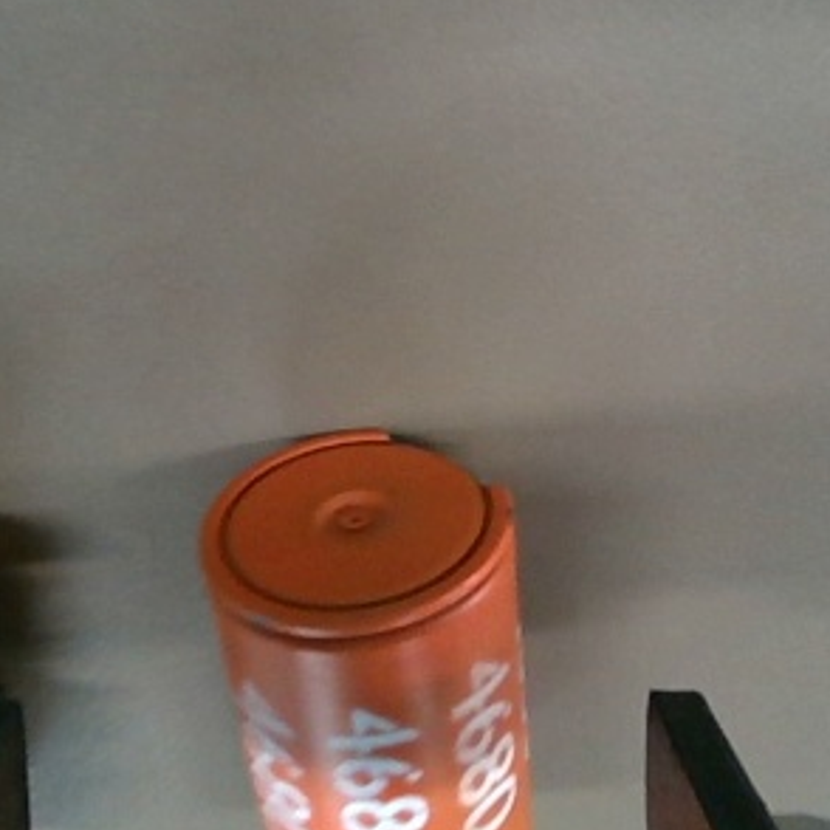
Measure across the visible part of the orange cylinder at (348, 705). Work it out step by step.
Real size ≈ 4.2 cm
Endpoints: (242, 712), (524, 695)
Apparent size = √((524 − 242)² + (712 − 695)²) = 283 px
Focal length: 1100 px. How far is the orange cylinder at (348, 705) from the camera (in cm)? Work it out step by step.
Depth = focal length × real size ÷ apparent size = 1100 × 4.2 ÷ 283 = 16.3 cm
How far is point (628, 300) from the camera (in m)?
0.165
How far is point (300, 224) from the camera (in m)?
0.159
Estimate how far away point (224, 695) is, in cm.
20.4
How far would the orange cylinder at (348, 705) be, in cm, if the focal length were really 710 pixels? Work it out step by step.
Depth = focal length × real size ÷ apparent size = 710 × 4.2 ÷ 283 = 10.5 cm
